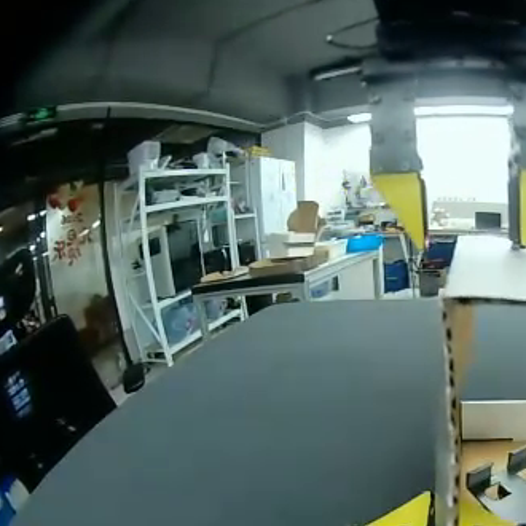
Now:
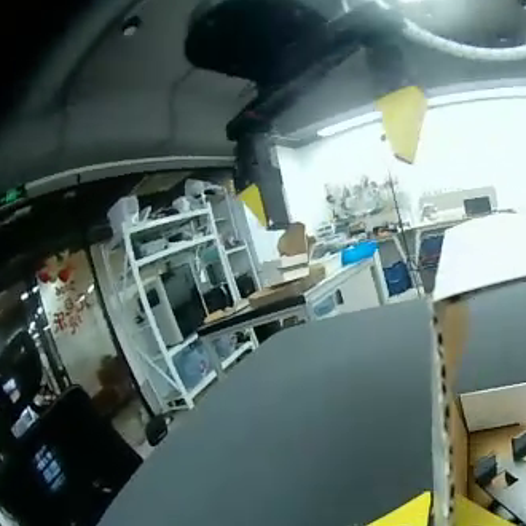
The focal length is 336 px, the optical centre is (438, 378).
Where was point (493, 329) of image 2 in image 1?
[493, 343]
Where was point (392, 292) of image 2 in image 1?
[388, 289]
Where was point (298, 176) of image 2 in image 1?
[320, 156]
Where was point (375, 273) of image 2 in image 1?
[376, 266]
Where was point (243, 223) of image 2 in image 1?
[256, 191]
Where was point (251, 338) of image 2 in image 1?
[241, 306]
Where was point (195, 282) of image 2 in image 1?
[198, 240]
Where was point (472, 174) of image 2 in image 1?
[488, 188]
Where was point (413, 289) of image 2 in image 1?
[409, 289]
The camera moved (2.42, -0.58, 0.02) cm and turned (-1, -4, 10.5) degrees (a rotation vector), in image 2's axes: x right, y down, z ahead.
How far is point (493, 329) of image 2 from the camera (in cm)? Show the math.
In image 1: (493, 343)
Lens distortion: small
Without the rotation = (493, 343) rotated by (1, 4, -10.5) degrees = (509, 325)
Shift in x = 509 - 493 = 16 px
Pixels from centre = 509 - 438 = 71 px
Depth = (focal length * move right - pixels from centre * move ahead) / shift = (336 * 2.42 - 71 * 0.02) / 16 = (813.12 - 1.42) / 16 = 811.7 / 16 = 50.7 cm
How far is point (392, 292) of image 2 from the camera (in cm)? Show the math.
In image 1: (388, 289)
Lens distortion: small
Without the rotation = (388, 289) rotated by (1, 4, -10.5) degrees = (396, 292)
Shift in x = 396 - 392 = 4 px, too small to triangulate
Depth by eye ~ 402.4 cm
